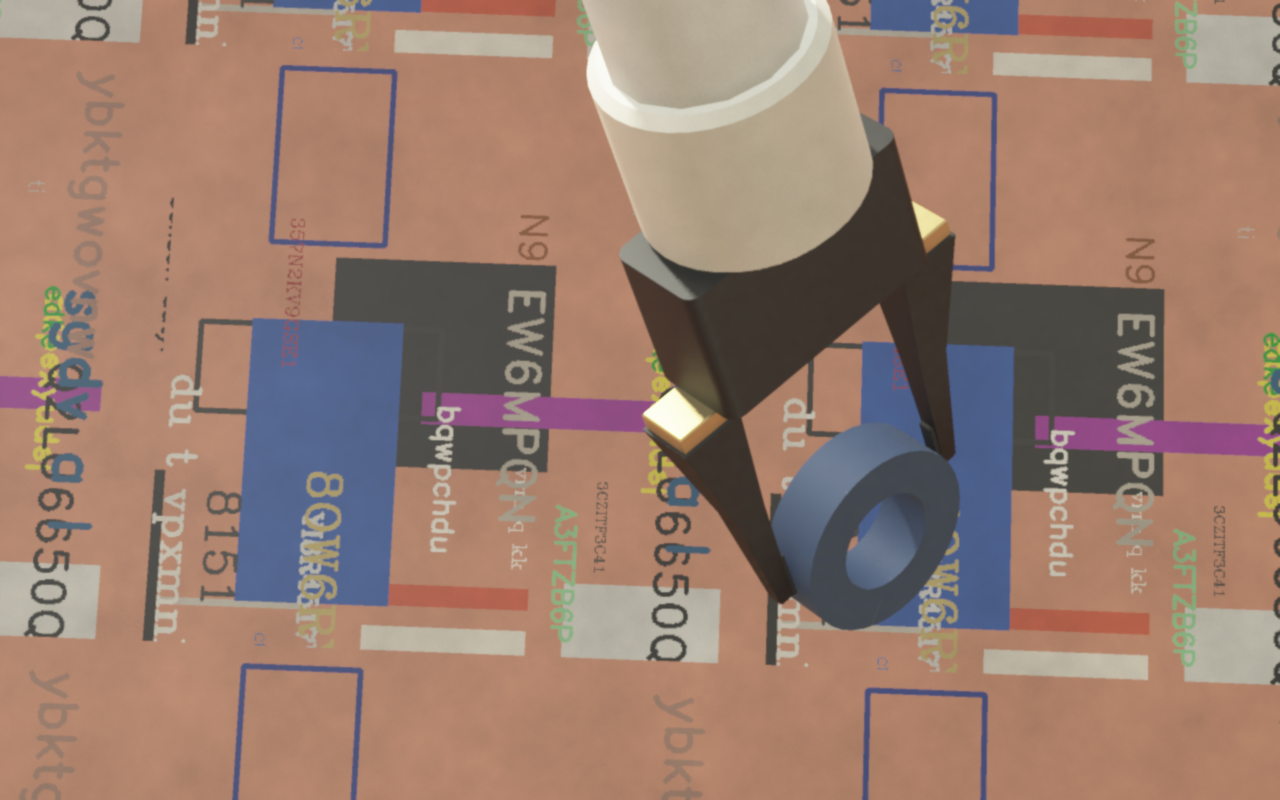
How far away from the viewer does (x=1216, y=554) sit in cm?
175.2

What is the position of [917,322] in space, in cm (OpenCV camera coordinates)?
(7.9, -2.2, 84.2)

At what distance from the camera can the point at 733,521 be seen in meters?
0.83

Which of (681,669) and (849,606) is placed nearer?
(849,606)

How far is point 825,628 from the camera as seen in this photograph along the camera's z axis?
5.719ft

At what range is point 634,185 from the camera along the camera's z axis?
75.8 centimetres

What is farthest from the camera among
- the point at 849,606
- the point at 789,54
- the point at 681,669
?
the point at 681,669

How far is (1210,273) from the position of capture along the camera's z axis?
178.6cm

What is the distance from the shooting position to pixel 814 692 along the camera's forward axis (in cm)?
173.6

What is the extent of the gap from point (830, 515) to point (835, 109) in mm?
151

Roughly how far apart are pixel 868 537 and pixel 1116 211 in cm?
93.5

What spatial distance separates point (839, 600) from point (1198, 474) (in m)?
0.93

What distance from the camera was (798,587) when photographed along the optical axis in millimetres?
866

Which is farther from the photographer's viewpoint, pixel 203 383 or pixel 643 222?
pixel 203 383

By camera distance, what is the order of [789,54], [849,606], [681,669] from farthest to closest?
[681,669]
[849,606]
[789,54]

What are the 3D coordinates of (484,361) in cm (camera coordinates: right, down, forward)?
(-9.3, -2.3, 177.4)

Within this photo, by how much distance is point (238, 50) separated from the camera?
71.30 inches

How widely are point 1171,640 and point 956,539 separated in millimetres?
139

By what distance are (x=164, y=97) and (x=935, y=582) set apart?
0.55 m

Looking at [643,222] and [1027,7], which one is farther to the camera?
[1027,7]

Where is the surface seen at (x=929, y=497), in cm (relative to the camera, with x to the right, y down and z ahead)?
(8.6, 2.9, 87.8)

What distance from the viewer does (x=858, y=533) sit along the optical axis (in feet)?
5.75

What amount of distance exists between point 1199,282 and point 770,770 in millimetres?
392
